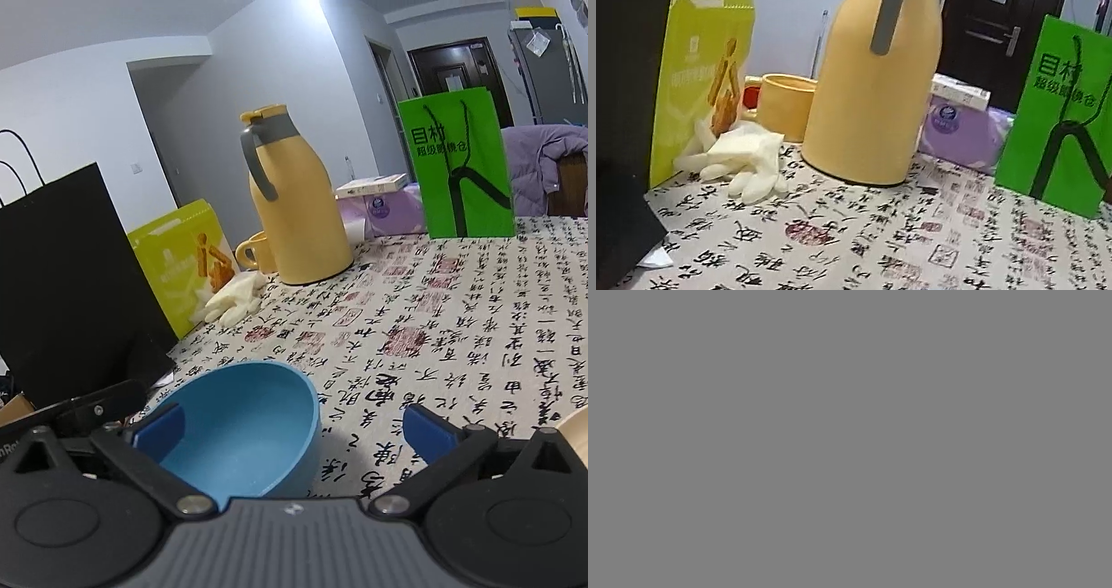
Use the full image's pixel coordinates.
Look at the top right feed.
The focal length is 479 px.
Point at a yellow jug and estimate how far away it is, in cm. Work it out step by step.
Location: (876, 73)
Endpoints: (826, 40), (936, 66)
Apparent span = √((936 - 826)² + (66 - 40)²) = 113 px
Physical span ≈ 13.9 cm
Depth = focal length × physical span / apparent span = 479 × 13.9 / 113 = 58.9 cm
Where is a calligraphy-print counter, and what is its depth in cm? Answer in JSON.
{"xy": [995, 252], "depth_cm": 51.0}
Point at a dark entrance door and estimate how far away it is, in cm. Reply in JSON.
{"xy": [1000, 22], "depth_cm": 475.9}
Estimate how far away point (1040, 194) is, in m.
0.718
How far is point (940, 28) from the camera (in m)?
0.562
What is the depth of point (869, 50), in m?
0.526
